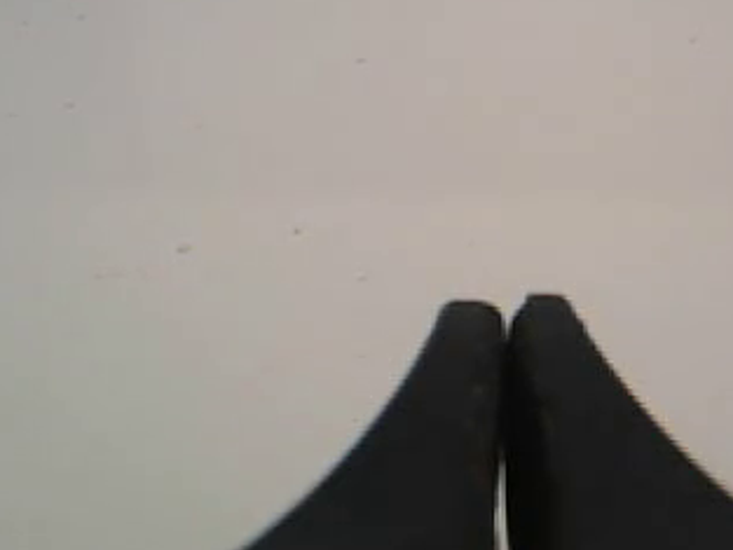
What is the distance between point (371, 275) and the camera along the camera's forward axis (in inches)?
17.11

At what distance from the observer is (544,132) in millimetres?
500

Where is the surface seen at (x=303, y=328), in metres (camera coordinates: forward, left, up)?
(0.416, 0.022, -0.018)

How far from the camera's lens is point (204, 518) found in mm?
356

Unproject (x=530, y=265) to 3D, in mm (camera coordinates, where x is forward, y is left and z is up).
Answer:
(429, -61, 3)

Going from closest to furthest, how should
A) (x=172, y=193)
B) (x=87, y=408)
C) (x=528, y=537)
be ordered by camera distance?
(x=528, y=537) < (x=87, y=408) < (x=172, y=193)

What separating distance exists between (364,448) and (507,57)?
487mm

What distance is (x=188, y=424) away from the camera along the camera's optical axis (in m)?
0.386

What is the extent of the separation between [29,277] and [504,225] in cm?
17.9

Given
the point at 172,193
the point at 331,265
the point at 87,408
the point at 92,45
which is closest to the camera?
the point at 87,408

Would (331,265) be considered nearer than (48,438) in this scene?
No

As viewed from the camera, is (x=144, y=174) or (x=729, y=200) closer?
(x=729, y=200)

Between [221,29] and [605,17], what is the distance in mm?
201

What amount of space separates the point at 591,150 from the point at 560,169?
1.9cm

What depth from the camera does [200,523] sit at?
1.164 feet

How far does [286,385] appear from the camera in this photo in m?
0.395

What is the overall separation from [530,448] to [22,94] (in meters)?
0.510

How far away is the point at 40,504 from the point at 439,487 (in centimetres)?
30.7

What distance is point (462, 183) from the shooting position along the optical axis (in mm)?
474

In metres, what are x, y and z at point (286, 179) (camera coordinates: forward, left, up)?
(0.489, 0.033, 0.040)

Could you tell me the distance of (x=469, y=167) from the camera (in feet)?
1.583

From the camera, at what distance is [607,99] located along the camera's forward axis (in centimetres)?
51.6

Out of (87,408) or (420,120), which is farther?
(420,120)
